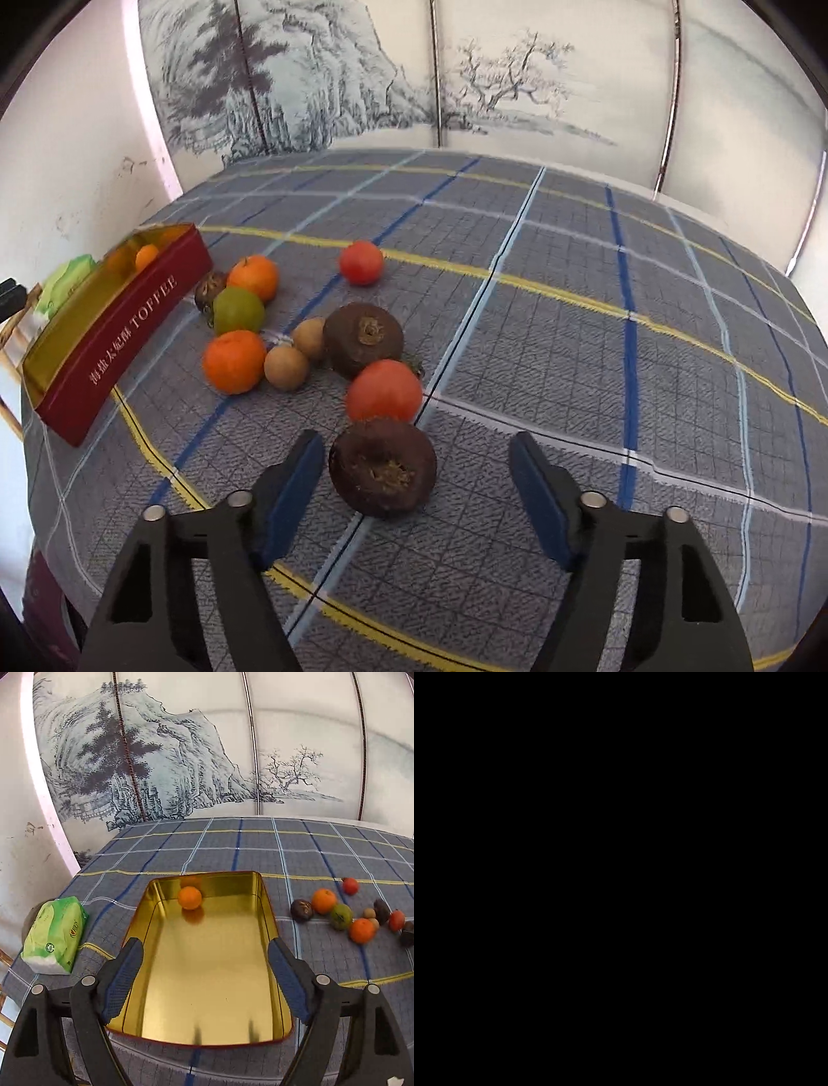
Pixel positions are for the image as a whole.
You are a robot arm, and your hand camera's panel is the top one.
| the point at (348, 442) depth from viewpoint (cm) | 11 |
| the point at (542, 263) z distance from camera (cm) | 23 |
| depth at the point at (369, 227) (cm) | 28 |
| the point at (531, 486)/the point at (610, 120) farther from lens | point at (610, 120) |
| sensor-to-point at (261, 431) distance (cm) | 15 |
